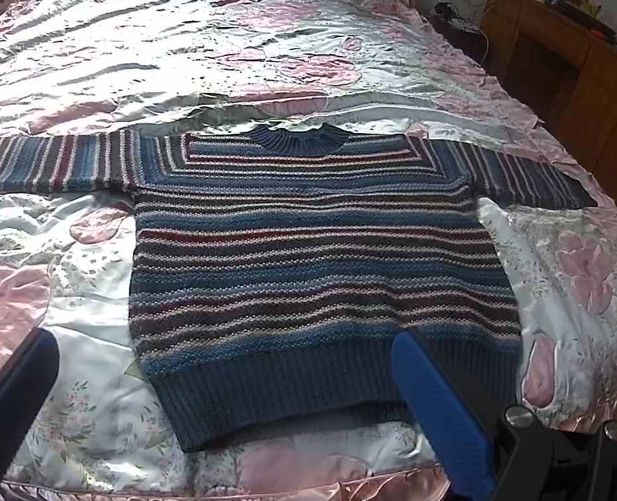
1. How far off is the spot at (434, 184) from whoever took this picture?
About 0.665 meters.
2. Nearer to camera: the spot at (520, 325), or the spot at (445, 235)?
The spot at (520, 325).
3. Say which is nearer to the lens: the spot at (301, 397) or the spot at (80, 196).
The spot at (301, 397).
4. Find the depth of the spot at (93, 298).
About 0.416 meters.
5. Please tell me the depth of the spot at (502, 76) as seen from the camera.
About 2.060 meters.
